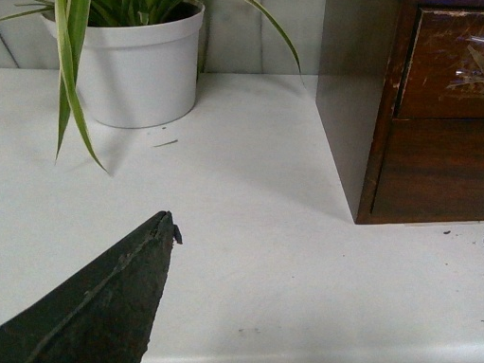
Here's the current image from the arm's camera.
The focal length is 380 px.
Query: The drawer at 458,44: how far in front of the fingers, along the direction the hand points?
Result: Approximately 181 millimetres
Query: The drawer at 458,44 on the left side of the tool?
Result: No
